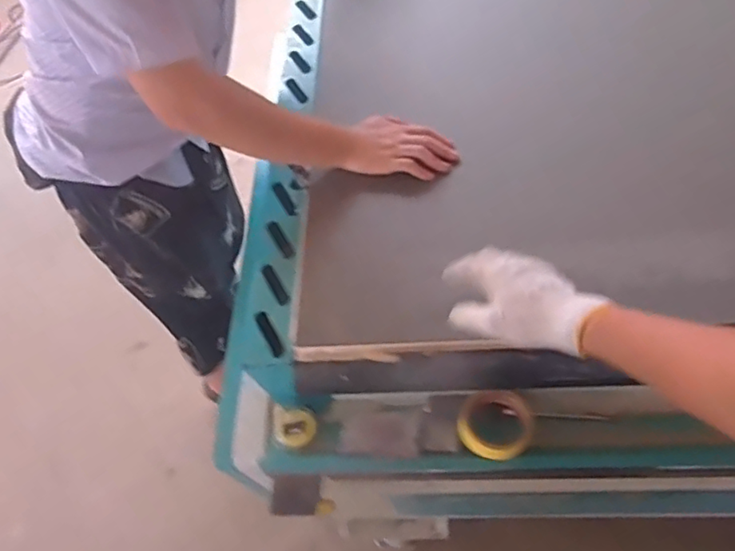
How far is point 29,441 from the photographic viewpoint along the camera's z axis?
1763mm

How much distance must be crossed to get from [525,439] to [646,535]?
26.30 inches

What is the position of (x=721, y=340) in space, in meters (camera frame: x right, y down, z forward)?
(0.272, 0.050, 0.441)

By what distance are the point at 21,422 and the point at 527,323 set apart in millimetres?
1785

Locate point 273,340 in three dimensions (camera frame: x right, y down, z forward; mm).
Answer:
(-125, 87, 763)

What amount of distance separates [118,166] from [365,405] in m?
0.552

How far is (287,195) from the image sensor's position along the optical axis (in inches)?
35.15

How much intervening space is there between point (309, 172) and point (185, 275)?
37.7 centimetres

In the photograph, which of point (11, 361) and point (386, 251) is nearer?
point (386, 251)

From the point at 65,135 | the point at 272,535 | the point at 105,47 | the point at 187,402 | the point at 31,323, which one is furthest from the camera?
the point at 31,323

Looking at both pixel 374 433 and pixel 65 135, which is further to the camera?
pixel 65 135

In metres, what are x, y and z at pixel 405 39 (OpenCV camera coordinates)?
(0.075, -0.468, 1.138)

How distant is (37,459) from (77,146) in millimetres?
1267

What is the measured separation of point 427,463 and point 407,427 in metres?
0.055

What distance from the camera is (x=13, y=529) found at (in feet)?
5.459

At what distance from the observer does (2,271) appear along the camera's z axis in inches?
75.40

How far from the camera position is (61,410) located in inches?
70.69

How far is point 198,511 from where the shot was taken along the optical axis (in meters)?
1.471

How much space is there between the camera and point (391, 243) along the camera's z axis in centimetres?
82.1

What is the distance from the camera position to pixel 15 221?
76.42 inches

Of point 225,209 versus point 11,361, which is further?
point 11,361

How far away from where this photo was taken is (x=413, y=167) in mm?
843

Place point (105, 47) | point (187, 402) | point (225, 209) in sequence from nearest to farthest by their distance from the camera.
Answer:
1. point (105, 47)
2. point (225, 209)
3. point (187, 402)
